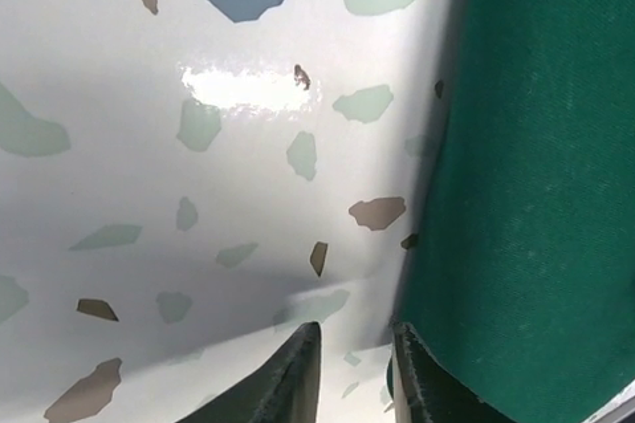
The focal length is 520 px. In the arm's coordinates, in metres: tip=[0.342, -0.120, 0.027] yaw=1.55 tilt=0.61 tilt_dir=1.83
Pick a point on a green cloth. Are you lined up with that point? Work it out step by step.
Green cloth: at (594, 191)
Where the gripper would land if lowered straight down: (328, 294)
Error right in the picture ≈ 0.057 m
Error up in the picture ≈ 0.039 m
Picture right, in the arm's axes = (cos(yaw), sin(yaw)) = (cos(1.55), sin(1.55)) = (0.021, 1.000)
Picture up, in the arm's axes = (-sin(yaw), cos(yaw)) = (-1.000, 0.021)
Move = error right × picture right + error up × picture up = 0.057 × (0.021, 1.000) + 0.039 × (-1.000, 0.021) = (-0.038, 0.058) m
Goal = tip + move = (0.342, -0.120) + (-0.038, 0.058) = (0.304, -0.062) m
Distance to move = √((-0.038)² + 0.058²) = 0.069 m
Lined up (within 0.02 m)? 0.069 ≥ 0.02, so no
